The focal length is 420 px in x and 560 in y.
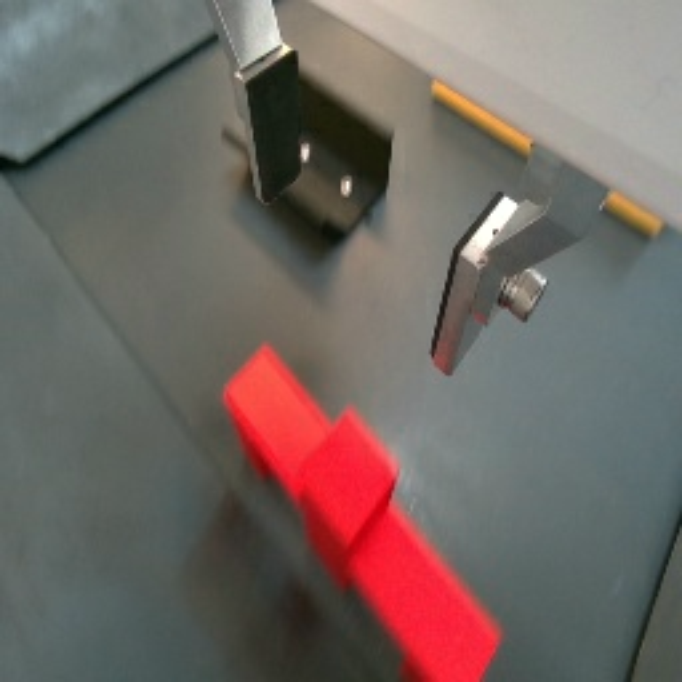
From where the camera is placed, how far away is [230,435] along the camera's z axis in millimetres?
286

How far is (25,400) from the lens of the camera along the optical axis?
0.23 metres

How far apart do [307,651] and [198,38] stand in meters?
0.48

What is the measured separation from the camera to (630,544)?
255mm

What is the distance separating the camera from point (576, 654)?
23.2 centimetres

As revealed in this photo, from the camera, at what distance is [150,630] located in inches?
7.28

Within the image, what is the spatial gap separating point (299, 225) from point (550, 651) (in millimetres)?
290

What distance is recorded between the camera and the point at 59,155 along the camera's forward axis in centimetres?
40.3

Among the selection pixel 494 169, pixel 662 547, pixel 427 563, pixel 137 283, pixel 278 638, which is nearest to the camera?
pixel 427 563

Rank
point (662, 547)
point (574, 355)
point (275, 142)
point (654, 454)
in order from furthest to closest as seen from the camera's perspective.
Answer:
point (574, 355), point (654, 454), point (662, 547), point (275, 142)

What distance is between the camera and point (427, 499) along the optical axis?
0.27 metres

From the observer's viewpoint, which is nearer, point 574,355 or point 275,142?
point 275,142

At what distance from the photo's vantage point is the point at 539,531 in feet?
0.85

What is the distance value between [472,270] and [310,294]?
0.763ft

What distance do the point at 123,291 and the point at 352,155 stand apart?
0.704 feet

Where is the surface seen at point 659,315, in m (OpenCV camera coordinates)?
(0.257, -0.015, 0.324)

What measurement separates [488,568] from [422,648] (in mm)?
96

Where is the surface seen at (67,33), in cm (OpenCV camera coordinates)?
(-26.1, -22.7, 40.5)

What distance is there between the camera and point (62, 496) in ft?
0.67

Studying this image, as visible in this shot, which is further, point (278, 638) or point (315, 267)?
point (315, 267)

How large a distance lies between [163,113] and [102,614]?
37.5cm

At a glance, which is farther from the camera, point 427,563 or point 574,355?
point 574,355

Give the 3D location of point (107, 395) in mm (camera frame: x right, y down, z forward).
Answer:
(-146, 27, 268)
